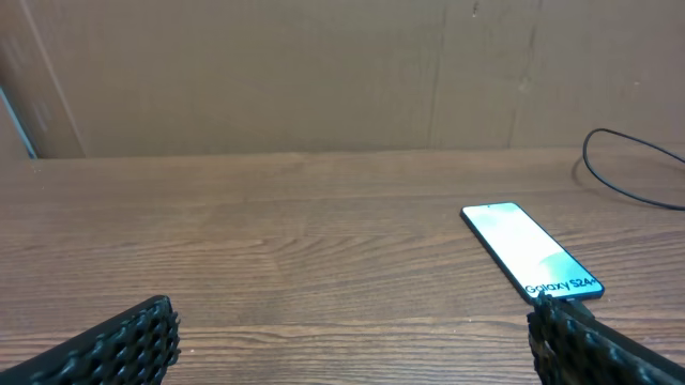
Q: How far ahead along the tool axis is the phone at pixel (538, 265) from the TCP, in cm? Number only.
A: 20.7
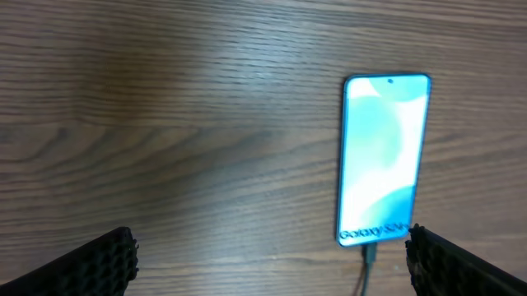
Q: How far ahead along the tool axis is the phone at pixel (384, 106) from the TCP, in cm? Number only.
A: 13.9
